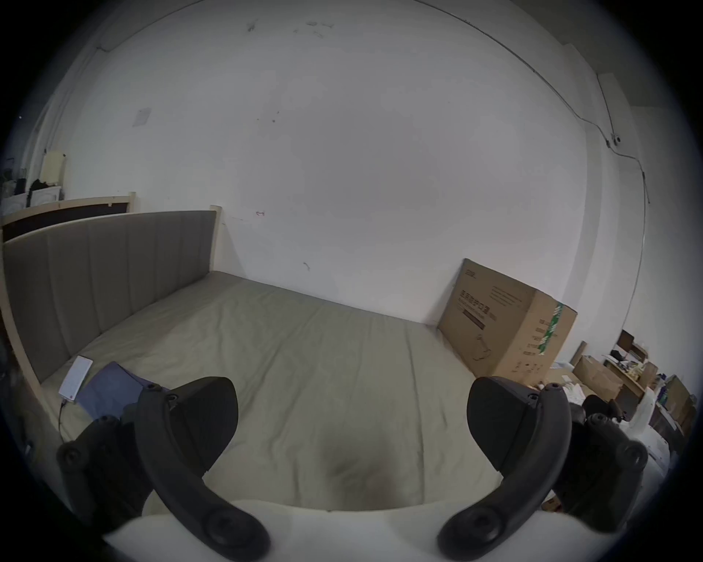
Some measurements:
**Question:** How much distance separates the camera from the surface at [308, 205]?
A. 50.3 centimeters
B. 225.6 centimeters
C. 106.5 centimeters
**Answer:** C

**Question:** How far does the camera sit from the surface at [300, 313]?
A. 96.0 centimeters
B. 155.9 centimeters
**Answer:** A

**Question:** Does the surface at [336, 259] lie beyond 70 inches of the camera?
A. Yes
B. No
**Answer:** B

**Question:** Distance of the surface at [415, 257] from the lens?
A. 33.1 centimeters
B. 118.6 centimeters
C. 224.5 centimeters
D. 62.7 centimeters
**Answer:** B

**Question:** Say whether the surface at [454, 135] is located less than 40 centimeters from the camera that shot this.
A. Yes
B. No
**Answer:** B

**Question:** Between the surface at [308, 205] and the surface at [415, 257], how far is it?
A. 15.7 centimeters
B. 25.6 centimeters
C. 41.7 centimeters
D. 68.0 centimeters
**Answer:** D

